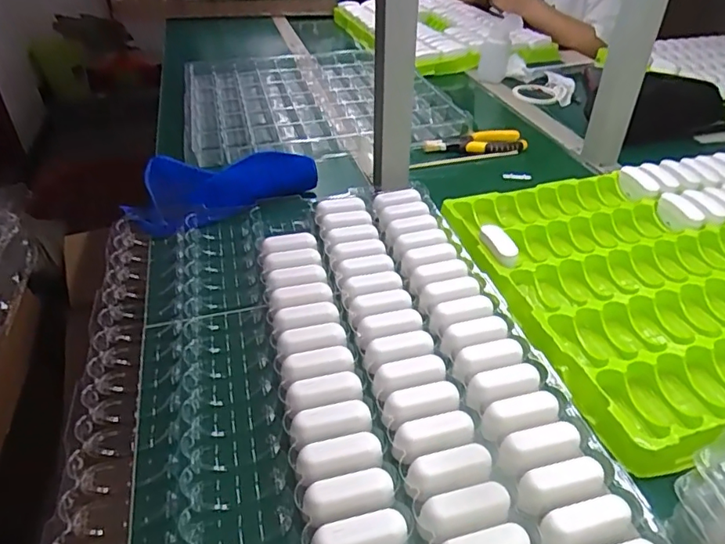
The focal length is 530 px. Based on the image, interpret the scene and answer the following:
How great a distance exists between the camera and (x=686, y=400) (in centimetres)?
46.2

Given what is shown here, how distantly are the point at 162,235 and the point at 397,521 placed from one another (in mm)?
458

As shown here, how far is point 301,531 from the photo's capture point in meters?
0.356

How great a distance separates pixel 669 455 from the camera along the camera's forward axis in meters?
0.395

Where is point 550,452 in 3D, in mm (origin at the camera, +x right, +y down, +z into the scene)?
(140, 135, 393)

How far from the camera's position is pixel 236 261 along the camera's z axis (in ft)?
2.027

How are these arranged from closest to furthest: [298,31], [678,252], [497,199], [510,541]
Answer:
[510,541]
[678,252]
[497,199]
[298,31]

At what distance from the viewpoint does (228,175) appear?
73.4cm

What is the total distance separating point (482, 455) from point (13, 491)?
1.000 metres

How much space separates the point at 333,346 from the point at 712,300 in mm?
396

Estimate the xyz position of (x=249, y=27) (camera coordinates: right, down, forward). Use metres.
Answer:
(-0.353, -0.765, 1.655)

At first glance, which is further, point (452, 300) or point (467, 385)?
point (452, 300)

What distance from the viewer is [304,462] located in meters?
0.388

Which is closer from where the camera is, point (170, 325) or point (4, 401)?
point (170, 325)

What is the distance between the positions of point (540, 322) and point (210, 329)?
319 millimetres

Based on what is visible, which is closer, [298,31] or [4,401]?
[4,401]

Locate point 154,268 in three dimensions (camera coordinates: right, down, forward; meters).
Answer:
(-0.232, -0.004, 0.596)

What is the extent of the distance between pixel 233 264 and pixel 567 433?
0.392m

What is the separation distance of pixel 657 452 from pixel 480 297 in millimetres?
201

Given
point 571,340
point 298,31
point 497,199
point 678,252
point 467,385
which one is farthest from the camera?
point 298,31

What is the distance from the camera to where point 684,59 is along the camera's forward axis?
3.605ft

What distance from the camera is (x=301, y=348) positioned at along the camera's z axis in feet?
1.560

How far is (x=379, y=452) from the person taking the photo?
0.396 m
